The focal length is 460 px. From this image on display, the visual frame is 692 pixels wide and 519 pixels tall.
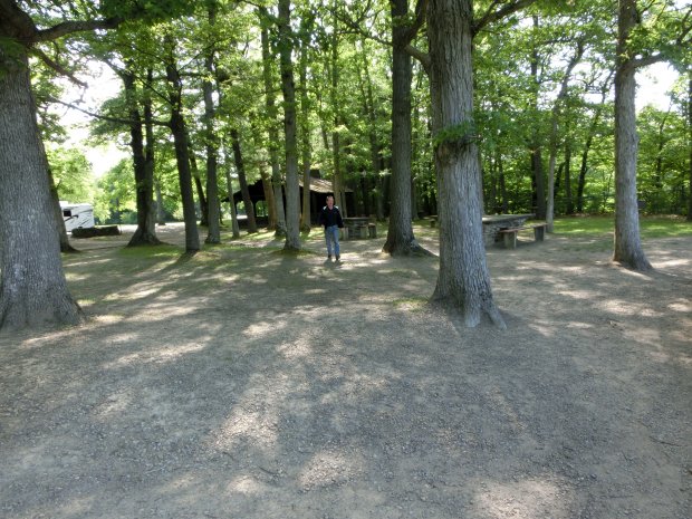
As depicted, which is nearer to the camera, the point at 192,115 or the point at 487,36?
the point at 487,36

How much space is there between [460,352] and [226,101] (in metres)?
10.6

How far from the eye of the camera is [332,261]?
39.3 ft

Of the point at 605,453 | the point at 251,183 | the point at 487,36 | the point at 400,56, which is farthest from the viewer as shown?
the point at 251,183

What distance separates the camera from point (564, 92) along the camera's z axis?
16797 millimetres

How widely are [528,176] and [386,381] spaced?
109 ft

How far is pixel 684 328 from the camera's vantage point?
18.7ft

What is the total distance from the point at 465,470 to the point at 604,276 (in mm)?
7281

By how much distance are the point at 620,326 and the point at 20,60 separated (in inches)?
321

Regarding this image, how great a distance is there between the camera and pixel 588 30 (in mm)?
13594

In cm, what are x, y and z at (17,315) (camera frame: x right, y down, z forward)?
(-408, 69, 570)

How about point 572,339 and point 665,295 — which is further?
point 665,295

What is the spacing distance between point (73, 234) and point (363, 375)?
29250 millimetres

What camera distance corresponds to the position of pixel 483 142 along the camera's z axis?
17.9ft

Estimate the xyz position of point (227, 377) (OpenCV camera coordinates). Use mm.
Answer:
(-1123, 1118, 4336)

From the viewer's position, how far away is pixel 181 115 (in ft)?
44.3

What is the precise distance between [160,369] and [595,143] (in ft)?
94.3

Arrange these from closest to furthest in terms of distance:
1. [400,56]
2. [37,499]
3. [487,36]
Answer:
[37,499], [487,36], [400,56]

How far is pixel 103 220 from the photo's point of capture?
6688cm

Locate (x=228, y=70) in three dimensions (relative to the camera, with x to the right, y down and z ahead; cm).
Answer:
(-348, -558, 1356)

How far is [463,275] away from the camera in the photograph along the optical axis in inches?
235

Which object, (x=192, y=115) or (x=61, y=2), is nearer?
(x=61, y=2)

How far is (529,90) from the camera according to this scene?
59.5 ft
